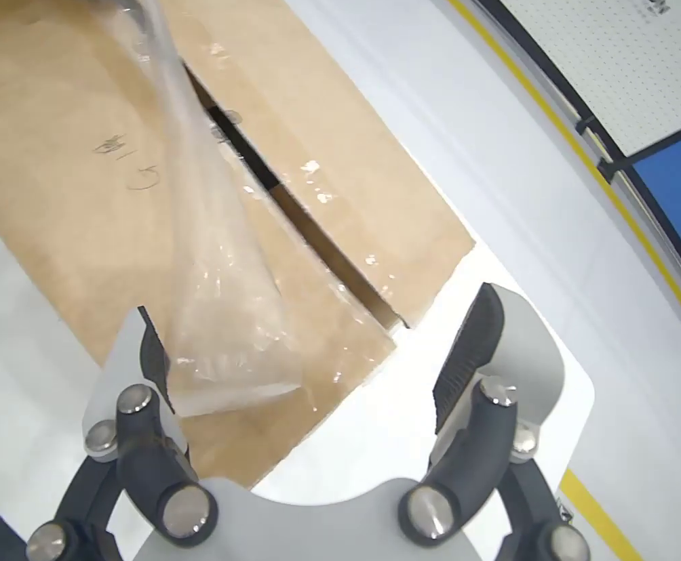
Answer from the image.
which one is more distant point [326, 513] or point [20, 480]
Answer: point [20, 480]
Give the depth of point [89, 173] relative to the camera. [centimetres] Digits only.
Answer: 15.9
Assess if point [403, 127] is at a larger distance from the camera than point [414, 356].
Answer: Yes.
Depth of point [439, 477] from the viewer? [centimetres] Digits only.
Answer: 6.4
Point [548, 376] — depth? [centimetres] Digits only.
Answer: 7.7
